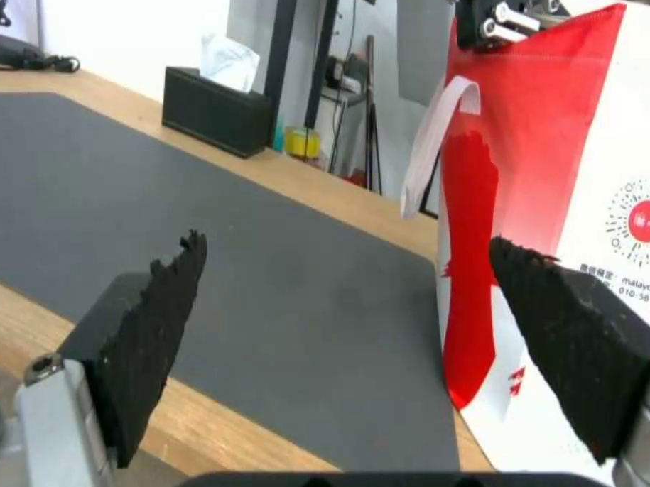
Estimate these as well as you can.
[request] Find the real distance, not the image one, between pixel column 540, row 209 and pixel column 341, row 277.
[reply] 267 millimetres
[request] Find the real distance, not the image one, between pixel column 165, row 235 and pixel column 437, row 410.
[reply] 349 millimetres
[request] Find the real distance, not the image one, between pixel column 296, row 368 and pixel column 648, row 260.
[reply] 284 millimetres
